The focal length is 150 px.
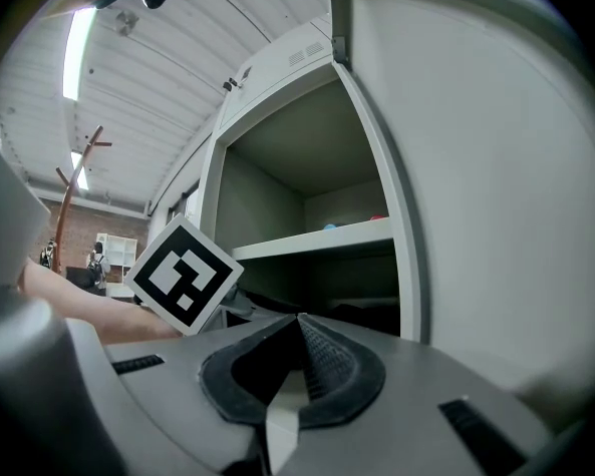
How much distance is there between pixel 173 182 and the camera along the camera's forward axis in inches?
82.42

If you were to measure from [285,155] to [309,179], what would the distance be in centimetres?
14.0

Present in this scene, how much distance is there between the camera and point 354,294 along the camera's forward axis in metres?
0.455

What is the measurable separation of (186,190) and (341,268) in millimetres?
3090

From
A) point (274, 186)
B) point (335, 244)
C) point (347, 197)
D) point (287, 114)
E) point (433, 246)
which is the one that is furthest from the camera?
point (347, 197)

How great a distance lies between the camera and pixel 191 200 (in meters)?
2.342

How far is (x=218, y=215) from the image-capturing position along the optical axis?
0.872ft

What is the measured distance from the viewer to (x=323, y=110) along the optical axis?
218 mm

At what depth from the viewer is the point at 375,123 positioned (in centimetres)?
9.2

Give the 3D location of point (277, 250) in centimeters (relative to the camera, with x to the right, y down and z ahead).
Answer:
(-2.6, 1.5, 19.1)

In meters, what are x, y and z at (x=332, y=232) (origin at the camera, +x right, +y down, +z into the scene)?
(0.037, -0.005, 0.156)

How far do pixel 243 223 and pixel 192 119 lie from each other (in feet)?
6.862

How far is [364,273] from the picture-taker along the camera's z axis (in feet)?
1.478

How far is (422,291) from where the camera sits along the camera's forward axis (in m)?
0.067

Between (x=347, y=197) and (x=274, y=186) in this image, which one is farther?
(x=347, y=197)

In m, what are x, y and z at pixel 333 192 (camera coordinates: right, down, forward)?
(0.134, -0.168, 0.542)

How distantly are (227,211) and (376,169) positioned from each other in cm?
42.6

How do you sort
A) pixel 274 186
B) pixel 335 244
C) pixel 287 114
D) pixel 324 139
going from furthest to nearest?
1. pixel 274 186
2. pixel 324 139
3. pixel 287 114
4. pixel 335 244

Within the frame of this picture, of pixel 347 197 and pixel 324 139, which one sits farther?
pixel 347 197

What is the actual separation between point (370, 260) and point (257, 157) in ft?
1.431

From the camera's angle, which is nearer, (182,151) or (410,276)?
(410,276)

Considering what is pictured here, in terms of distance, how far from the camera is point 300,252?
0.177m

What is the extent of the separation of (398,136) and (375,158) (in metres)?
0.024
